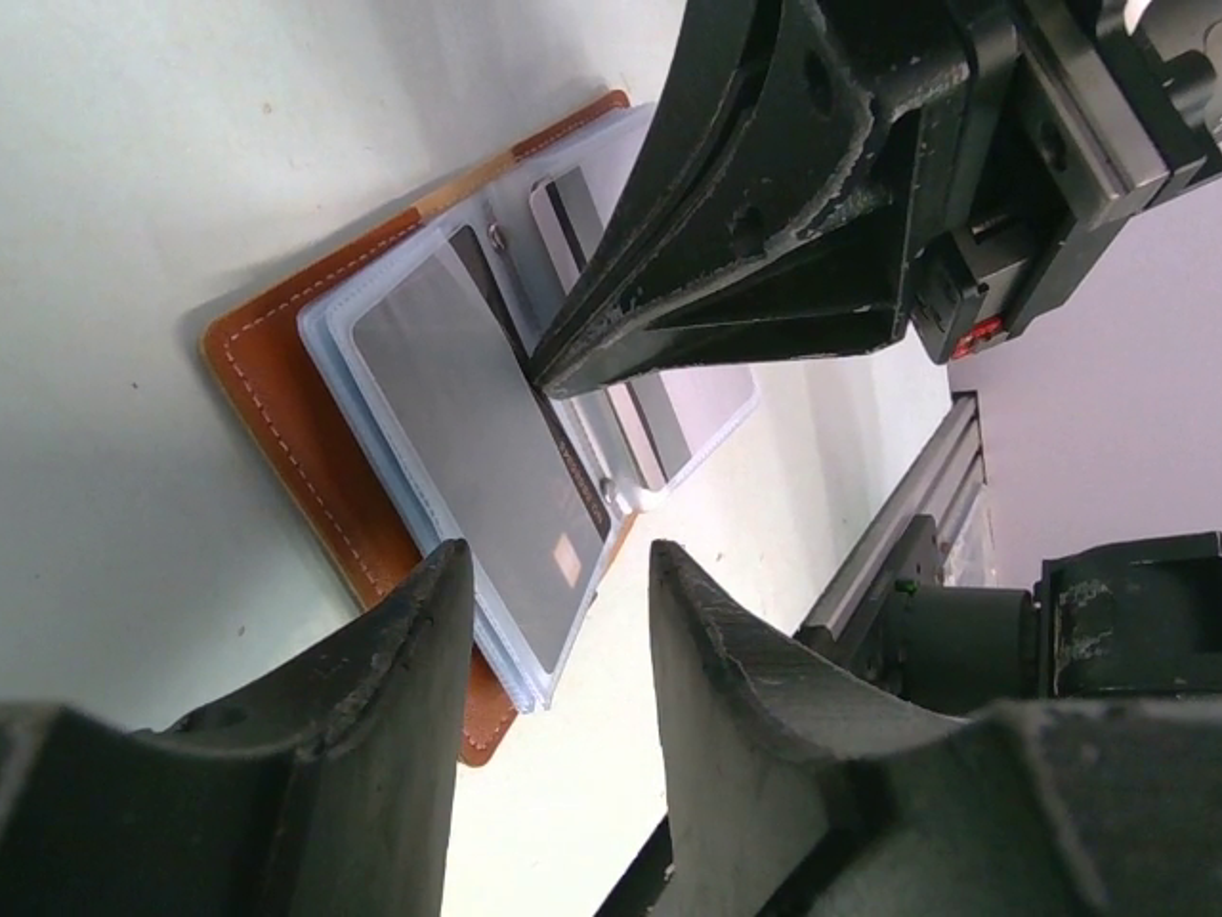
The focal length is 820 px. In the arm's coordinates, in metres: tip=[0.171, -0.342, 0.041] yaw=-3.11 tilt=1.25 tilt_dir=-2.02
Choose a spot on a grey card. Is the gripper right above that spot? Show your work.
Grey card: at (480, 419)
Where the gripper would land: (418, 560)
Offset right in the picture ≈ 0.004 m
Offset up in the picture ≈ 0.029 m
Picture right, in the arm's axes = (cos(yaw), sin(yaw)) = (cos(-3.11), sin(-3.11)) = (-1.000, -0.032)
Picture up, in the arm's axes = (-sin(yaw), cos(yaw)) = (0.032, -1.000)
Move = offset right · picture right + offset up · picture up = 0.004 · (-1.000, -0.032) + 0.029 · (0.032, -1.000) = (-0.003, -0.029) m
Goal = tip + move = (0.171, -0.342) + (-0.003, -0.029) = (0.168, -0.371) m
Length of the move = √((-0.003)² + (-0.029)²) = 0.029 m
Lined up (within 0.02 m)? 0.029 ≥ 0.02, so no
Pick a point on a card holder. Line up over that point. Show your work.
Card holder: at (275, 407)
Where the gripper would land: (418, 560)
Offset right in the picture ≈ -0.038 m
Offset up in the picture ≈ 0.026 m
Picture right, in the arm's axes = (cos(yaw), sin(yaw)) = (cos(-3.11), sin(-3.11)) = (-1.000, -0.032)
Picture up, in the arm's axes = (-sin(yaw), cos(yaw)) = (0.032, -1.000)
Move = offset right · picture right + offset up · picture up = -0.038 · (-1.000, -0.032) + 0.026 · (0.032, -1.000) = (0.039, -0.025) m
Goal = tip + move = (0.171, -0.342) + (0.039, -0.025) = (0.210, -0.367) m
Length of the move = √(0.039² + (-0.025)²) = 0.046 m
Lined up before the move (within 0.02 m)? 0.046 ≥ 0.02, so no
